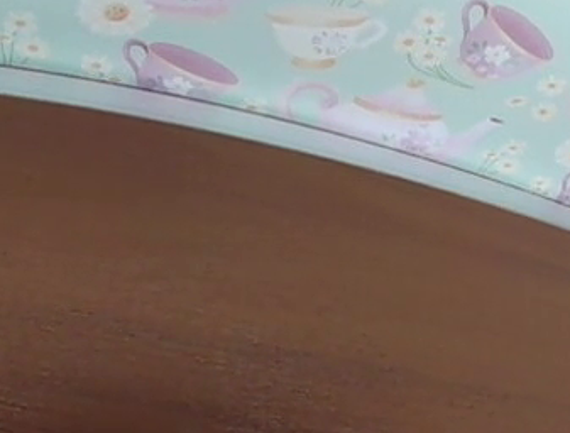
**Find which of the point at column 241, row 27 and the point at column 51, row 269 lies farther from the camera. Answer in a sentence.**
The point at column 241, row 27 is deeper.

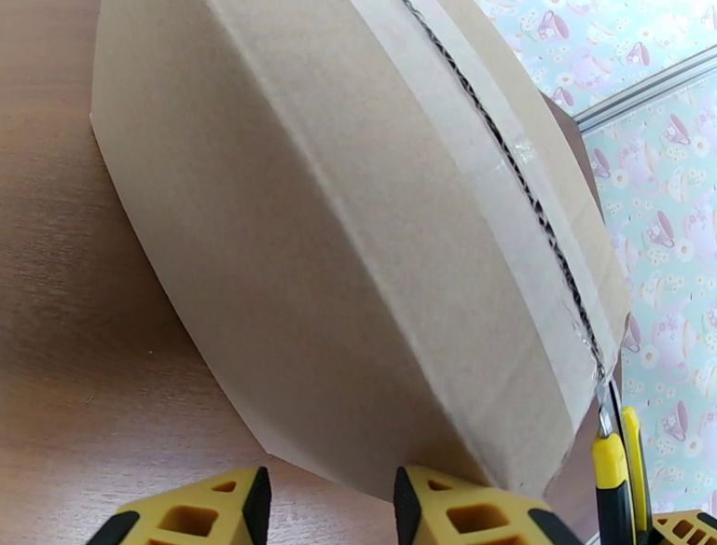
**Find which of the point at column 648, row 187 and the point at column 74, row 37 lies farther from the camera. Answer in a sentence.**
The point at column 648, row 187 is deeper.

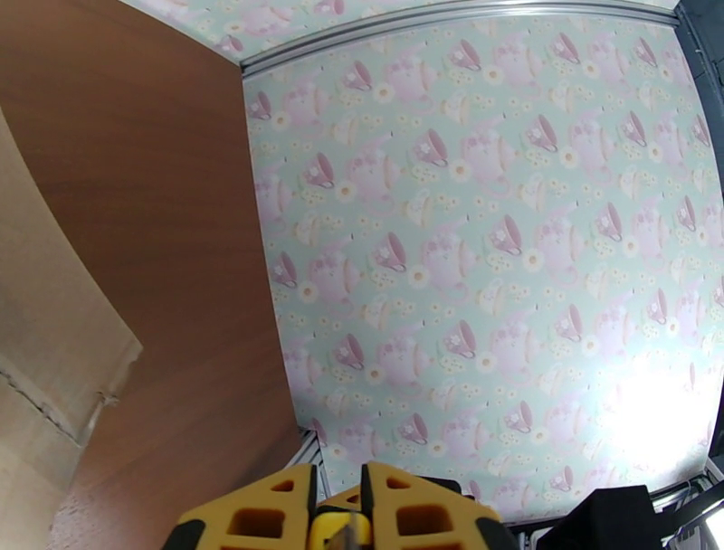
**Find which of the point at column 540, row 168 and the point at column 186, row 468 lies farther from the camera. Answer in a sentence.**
The point at column 540, row 168 is deeper.

